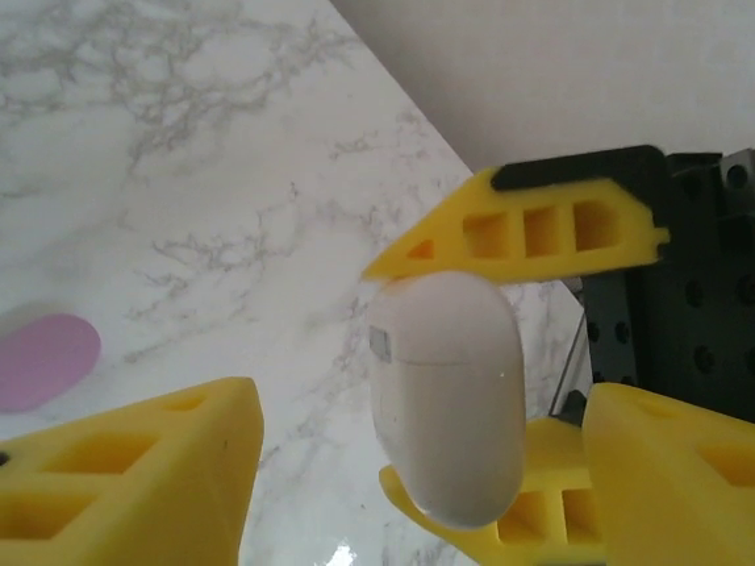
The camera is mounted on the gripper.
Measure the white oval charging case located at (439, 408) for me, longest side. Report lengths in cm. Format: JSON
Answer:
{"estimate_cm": 4.0}
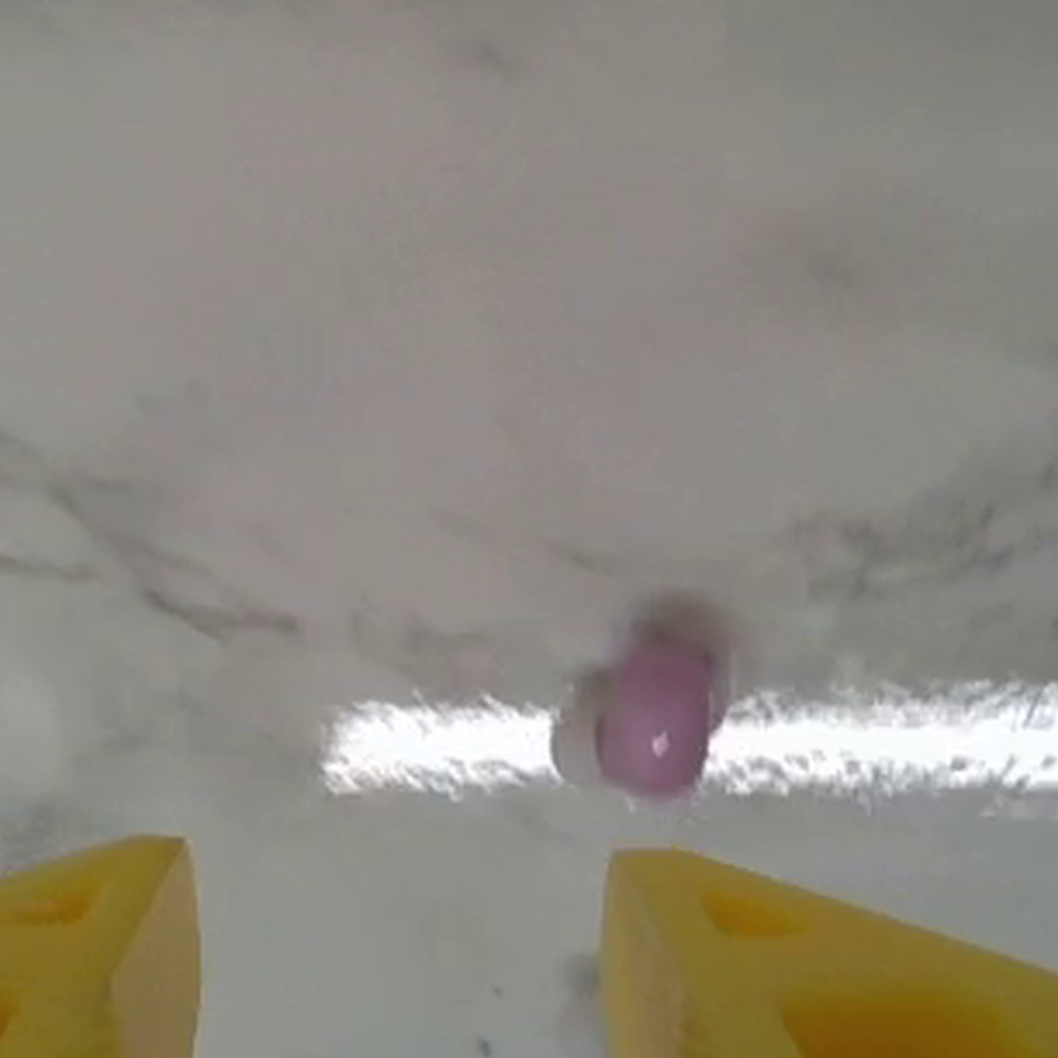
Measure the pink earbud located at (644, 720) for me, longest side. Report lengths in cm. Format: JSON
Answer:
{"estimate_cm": 2.2}
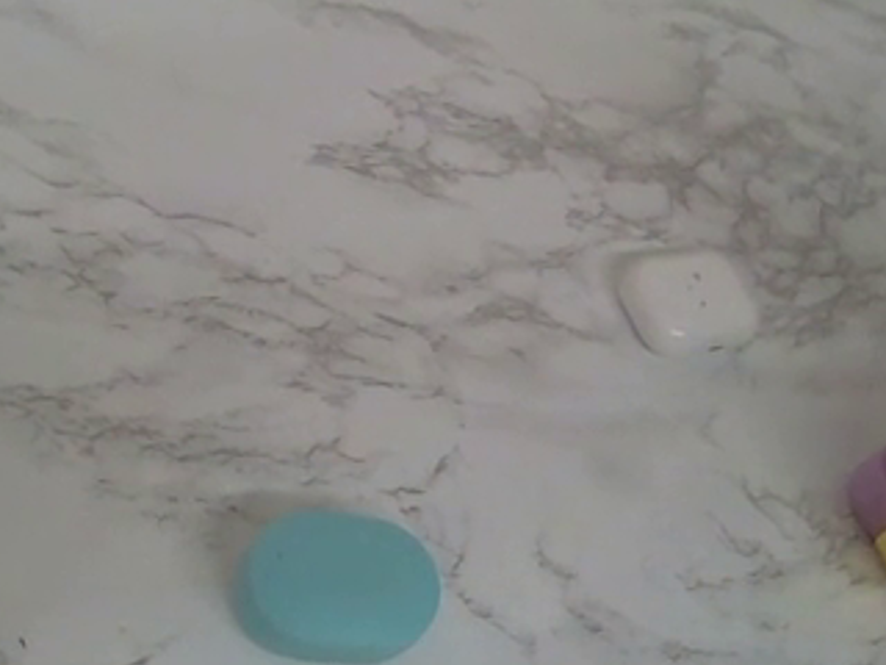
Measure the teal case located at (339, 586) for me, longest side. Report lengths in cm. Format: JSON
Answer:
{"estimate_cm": 6.1}
